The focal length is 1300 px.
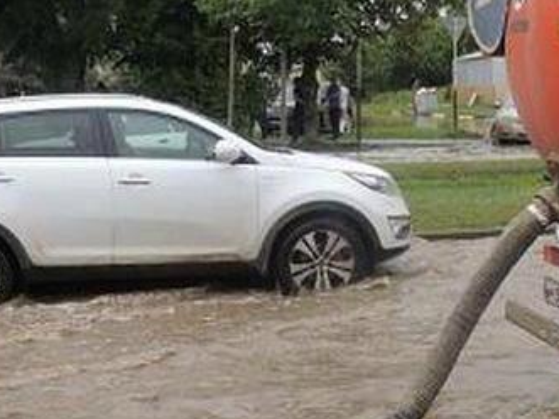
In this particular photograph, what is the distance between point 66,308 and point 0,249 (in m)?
0.67

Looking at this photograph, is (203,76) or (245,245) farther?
(203,76)

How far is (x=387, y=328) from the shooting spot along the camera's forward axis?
8.69m

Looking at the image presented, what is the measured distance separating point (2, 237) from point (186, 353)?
85.2 inches

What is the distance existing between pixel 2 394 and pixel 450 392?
8.04ft

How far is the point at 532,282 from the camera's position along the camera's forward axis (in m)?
10.3

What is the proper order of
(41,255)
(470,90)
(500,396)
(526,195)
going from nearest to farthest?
(500,396) < (41,255) < (526,195) < (470,90)

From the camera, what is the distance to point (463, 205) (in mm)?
14492

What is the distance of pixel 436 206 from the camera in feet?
47.2

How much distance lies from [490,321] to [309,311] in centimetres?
134

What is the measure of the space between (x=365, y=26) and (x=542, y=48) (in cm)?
2357

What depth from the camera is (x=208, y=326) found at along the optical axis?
8.85 meters

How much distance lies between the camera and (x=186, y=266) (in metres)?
9.85

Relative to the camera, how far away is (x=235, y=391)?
23.7 feet

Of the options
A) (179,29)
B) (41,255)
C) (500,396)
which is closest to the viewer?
(500,396)

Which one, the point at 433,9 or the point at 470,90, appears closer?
the point at 433,9

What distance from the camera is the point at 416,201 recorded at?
49.5 ft

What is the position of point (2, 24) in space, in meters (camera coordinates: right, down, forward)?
(-5.78, -3.86, 26.88)

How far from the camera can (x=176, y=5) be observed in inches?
996

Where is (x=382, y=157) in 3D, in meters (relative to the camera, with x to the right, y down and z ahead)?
(1.94, -0.97, 24.52)

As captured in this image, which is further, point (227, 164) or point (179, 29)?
point (179, 29)

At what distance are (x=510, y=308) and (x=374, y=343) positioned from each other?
5.87ft

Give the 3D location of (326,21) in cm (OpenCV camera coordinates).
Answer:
(69, -275, 1894)
